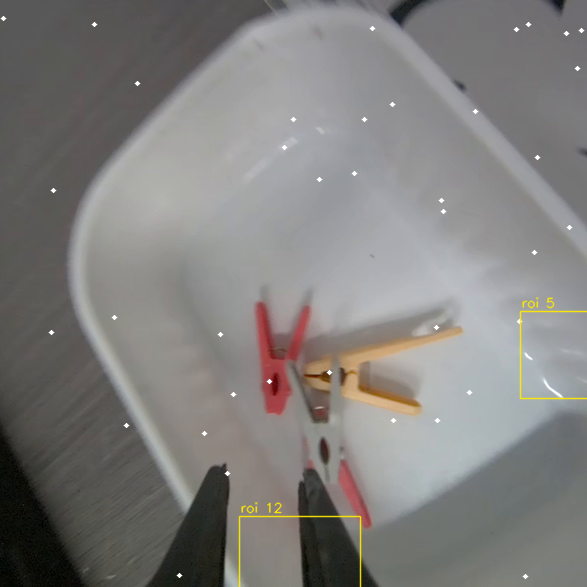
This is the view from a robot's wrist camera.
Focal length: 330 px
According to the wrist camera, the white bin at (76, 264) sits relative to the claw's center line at 3.5cm up.
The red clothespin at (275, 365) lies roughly 8.0cm from the fingertips.
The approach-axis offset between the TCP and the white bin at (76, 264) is 7.2cm.
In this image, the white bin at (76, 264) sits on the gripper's left.
